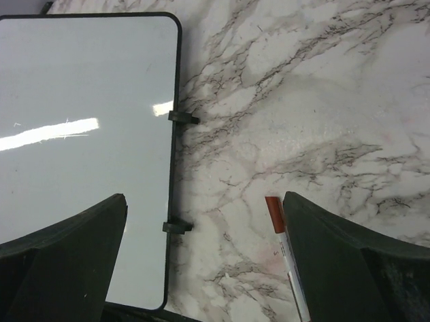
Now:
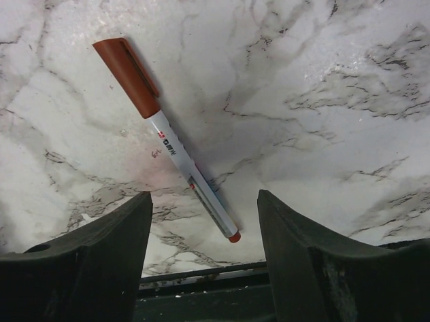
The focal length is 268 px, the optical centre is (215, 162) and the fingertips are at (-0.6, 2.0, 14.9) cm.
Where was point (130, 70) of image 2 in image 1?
[276, 210]
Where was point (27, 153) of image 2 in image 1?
[216, 230]
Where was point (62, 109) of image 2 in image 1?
[240, 216]
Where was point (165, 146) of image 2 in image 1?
[281, 250]
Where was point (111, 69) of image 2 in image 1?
[268, 208]
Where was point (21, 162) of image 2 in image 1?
[211, 234]
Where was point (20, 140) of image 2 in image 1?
[216, 224]
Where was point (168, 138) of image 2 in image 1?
[284, 246]
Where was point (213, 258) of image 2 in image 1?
out of view
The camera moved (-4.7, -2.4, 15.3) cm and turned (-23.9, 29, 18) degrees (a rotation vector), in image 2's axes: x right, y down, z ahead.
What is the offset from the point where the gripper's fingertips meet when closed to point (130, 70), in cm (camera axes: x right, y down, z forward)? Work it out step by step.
Same point in image 1: (276, 210)
Lens distortion: small, but the point shifts too little to triangulate reliably
Depth ~ 13.0 cm
Right of the camera = (x - centre x) * depth / focal length = (130 - 215) * 13.0 / 268 = -4.1 cm
Down from the camera = (y - centre y) * depth / focal length = (70 - 162) * 13.0 / 268 = -4.5 cm
Offset = (right, down, depth) - fingertips = (-4.1, -4.5, 13.0) - (-0.6, 2.0, 14.9) = (-3.5, -6.5, -1.9) cm
Is that point where the fingertips would close? no
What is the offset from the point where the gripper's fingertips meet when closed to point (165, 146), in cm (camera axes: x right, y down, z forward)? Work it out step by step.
Same point in image 1: (281, 250)
Lens distortion: small, but the point shifts too little to triangulate reliably
Depth ~ 15.0 cm
Right of the camera = (x - centre x) * depth / focal length = (165 - 215) * 15.0 / 268 = -2.8 cm
Down from the camera = (y - centre y) * depth / focal length = (146 - 162) * 15.0 / 268 = -0.9 cm
Offset = (right, down, depth) - fingertips = (-2.8, -0.9, 15.0) - (-0.6, 2.0, 14.9) = (-2.2, -2.9, 0.1) cm
Is that point where the fingertips would close? no
